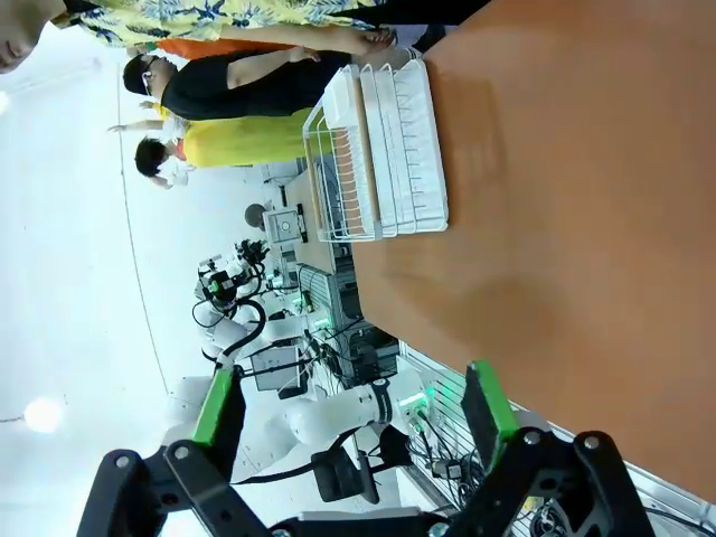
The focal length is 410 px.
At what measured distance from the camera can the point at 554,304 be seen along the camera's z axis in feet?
1.57

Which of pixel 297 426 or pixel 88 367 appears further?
pixel 88 367

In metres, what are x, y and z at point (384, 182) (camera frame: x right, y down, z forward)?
(0.058, -0.219, 0.938)

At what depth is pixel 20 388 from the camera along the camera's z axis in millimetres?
3499

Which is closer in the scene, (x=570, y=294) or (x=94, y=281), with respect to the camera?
(x=570, y=294)

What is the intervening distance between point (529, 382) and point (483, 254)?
208 mm

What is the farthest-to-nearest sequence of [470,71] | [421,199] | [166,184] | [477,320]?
[166,184], [421,199], [477,320], [470,71]

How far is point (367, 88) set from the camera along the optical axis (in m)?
0.69

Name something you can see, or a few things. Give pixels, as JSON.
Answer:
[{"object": "rack", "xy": [380, 157]}]

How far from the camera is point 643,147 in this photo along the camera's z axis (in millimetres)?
309

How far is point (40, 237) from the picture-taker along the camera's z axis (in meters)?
3.67

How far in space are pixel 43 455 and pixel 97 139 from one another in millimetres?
3928

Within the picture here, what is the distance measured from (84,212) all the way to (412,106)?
180.80 inches

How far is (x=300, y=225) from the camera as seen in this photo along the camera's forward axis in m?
2.63

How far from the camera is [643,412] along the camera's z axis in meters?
0.34

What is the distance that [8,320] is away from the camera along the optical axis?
3.46m

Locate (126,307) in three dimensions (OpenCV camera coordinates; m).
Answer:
(-2.687, 0.356, 4.181)

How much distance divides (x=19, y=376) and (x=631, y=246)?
5.48 meters
